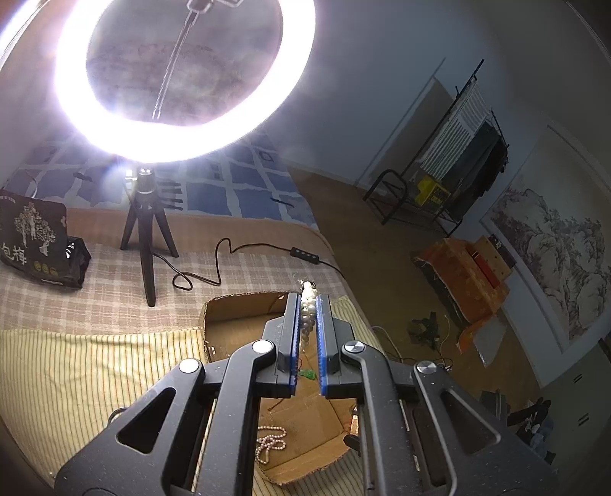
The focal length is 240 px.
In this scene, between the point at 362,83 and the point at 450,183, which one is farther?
the point at 450,183

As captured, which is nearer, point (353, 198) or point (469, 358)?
point (469, 358)

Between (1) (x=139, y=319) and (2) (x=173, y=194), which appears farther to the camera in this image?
(2) (x=173, y=194)

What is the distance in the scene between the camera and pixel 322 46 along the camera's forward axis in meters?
1.11

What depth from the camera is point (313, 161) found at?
1829mm

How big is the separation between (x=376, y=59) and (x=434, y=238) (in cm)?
189.0

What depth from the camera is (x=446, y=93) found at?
1604mm

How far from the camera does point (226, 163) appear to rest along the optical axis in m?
0.73

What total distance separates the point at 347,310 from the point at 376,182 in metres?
1.63

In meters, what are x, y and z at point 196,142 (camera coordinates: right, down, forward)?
(-0.117, -0.106, 0.217)

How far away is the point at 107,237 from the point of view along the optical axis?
12.48 inches

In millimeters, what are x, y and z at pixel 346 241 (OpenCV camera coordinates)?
(237, 1, 1380)

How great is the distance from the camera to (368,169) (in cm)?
207.0

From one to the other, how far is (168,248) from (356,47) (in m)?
1.65

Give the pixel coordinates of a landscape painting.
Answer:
(550,259)

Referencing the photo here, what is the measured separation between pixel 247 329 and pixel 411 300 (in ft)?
3.89

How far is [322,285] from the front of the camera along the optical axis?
510 millimetres

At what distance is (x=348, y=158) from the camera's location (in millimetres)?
1917
